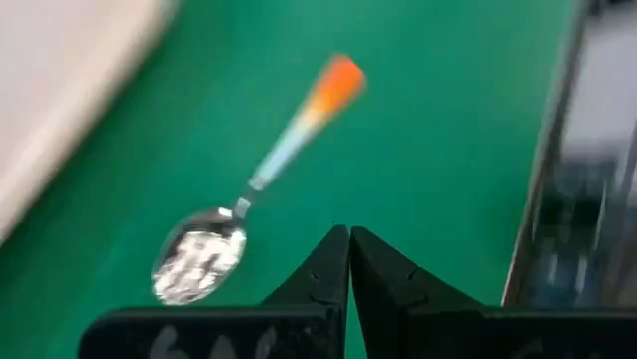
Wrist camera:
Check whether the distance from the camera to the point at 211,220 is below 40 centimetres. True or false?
true
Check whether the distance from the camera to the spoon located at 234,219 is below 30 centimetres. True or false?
true
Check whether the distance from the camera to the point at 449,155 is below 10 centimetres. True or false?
false
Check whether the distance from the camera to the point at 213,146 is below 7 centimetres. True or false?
false
